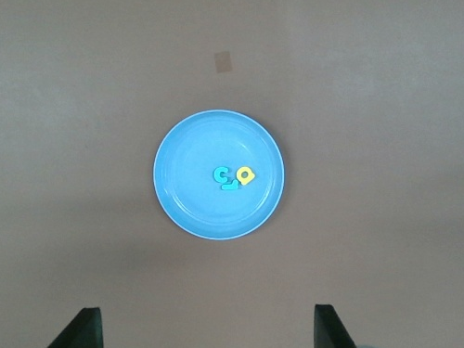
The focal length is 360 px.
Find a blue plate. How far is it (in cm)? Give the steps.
Location: (197, 207)
Endpoints: (153, 174), (284, 174)
Size in the image = 284 − 153 = 131 px
True size ≈ 19.7 cm
Depth = focal length × true size ÷ size in the image = 360 × 19.7 ÷ 131 = 54.1 cm
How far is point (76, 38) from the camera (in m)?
0.542
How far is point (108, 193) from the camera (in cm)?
57.4
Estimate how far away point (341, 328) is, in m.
0.127
